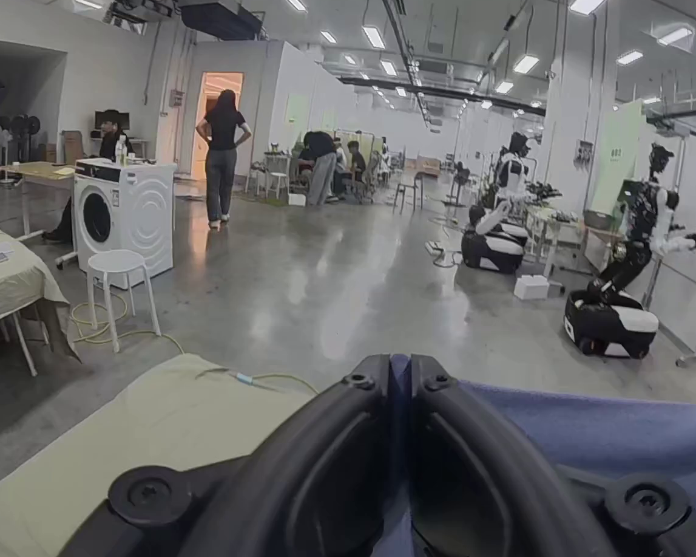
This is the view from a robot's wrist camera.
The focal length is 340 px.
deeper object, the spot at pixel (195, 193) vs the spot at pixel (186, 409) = spot at pixel (195, 193)
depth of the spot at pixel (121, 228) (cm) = 200
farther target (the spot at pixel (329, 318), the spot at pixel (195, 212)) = spot at pixel (195, 212)
